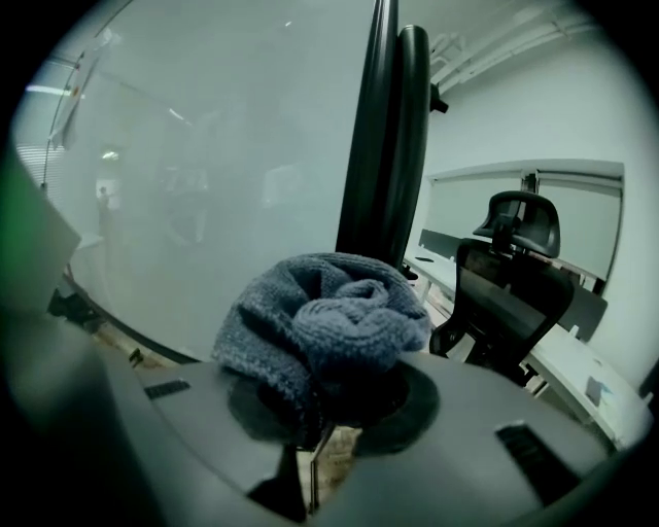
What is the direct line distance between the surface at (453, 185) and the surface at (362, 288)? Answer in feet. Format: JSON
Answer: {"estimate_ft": 7.6}
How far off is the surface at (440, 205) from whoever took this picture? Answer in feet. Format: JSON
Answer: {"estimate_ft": 5.9}
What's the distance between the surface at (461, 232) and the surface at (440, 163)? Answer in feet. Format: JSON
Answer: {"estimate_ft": 3.2}
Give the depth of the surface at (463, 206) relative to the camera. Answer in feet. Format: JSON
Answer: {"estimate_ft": 4.7}
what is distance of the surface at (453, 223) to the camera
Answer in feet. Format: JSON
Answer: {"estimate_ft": 5.2}
